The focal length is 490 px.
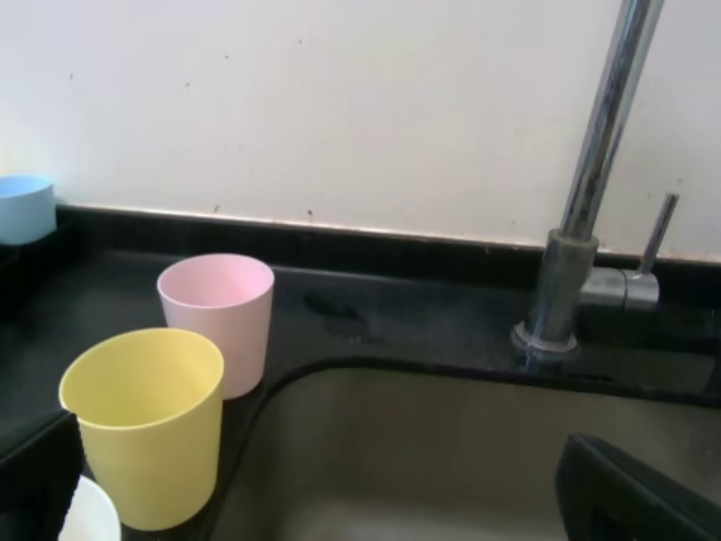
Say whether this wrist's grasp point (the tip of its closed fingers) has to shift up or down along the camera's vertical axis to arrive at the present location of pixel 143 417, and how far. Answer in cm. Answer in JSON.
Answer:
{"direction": "down", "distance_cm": 4.7}

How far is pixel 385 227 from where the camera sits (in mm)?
509

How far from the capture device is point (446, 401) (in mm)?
397

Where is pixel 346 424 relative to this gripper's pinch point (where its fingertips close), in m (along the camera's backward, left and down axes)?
(-0.310, 0.004, 0.092)

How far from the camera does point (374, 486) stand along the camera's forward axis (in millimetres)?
437

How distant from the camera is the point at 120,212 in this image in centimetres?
50.7

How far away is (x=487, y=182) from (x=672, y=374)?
22.2cm

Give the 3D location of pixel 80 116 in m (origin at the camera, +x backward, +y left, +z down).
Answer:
(-0.477, 0.285, -0.157)

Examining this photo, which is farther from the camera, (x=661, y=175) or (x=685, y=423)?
(x=661, y=175)

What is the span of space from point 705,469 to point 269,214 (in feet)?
1.422

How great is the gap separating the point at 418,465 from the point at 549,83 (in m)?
0.349

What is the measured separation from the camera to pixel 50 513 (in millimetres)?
82

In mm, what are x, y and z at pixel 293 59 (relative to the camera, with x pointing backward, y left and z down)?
(-444, 61, -192)

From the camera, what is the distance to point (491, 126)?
46.1 centimetres

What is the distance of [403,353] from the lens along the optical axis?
0.401 metres

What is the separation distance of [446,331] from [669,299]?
23.8cm

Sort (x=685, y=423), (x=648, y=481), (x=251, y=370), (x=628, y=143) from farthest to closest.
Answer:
(x=628, y=143) → (x=685, y=423) → (x=251, y=370) → (x=648, y=481)

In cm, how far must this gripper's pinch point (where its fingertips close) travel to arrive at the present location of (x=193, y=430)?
15.0

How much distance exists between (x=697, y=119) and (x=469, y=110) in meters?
0.195

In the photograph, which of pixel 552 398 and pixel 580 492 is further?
pixel 552 398

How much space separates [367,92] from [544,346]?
0.885ft

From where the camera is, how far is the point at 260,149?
48.2cm

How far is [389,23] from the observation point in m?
0.428

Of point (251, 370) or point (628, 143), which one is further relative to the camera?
point (628, 143)

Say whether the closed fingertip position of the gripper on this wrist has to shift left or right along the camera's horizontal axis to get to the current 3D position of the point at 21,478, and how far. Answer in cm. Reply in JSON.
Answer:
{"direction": "left", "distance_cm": 4.6}

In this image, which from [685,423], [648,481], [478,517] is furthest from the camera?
[478,517]

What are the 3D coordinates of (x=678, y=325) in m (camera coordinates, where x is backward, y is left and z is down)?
(-0.473, -0.289, 0.050)
